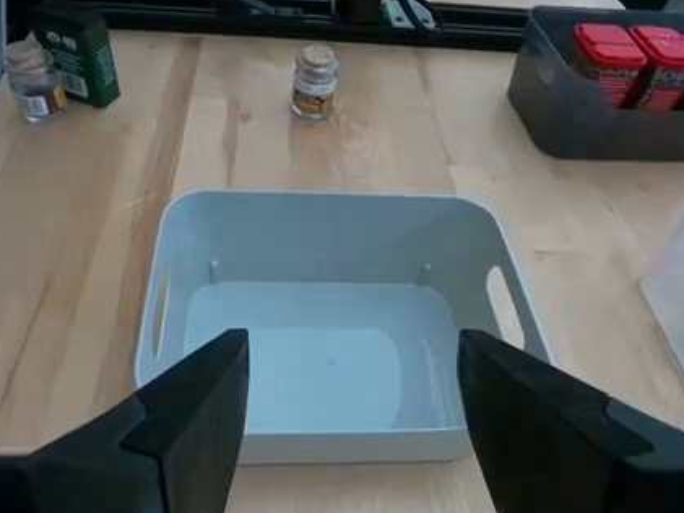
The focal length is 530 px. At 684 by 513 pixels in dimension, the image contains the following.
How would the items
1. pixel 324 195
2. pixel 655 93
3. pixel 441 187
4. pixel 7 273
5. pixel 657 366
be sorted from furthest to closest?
pixel 655 93 > pixel 441 187 > pixel 657 366 > pixel 7 273 > pixel 324 195

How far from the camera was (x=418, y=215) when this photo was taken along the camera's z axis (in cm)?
33.0

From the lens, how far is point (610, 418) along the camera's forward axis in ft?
0.226

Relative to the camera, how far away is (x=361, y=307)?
359 mm

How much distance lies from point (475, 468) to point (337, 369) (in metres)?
0.096

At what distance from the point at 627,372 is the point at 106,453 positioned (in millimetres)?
371

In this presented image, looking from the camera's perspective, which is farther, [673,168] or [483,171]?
[673,168]

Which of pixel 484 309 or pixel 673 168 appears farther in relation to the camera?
pixel 673 168

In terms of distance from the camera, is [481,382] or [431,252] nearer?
[481,382]

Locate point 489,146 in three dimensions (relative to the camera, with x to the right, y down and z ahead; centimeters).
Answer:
(13.7, -10.2, 50.1)

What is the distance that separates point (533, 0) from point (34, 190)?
2.182ft

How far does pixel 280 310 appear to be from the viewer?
0.349 metres

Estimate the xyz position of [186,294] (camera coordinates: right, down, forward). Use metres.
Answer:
(-0.099, 0.024, 0.326)

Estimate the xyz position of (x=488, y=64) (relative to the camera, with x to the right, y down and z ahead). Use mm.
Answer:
(163, -216, 602)

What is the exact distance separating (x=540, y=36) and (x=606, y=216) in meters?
0.173

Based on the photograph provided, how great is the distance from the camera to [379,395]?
319 millimetres

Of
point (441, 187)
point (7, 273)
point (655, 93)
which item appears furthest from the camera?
point (655, 93)

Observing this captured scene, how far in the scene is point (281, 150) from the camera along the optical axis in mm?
460

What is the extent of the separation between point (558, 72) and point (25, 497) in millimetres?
505

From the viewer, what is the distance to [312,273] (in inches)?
14.17

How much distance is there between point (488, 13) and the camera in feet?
2.135

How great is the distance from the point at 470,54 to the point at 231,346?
599 millimetres

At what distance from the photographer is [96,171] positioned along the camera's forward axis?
412mm
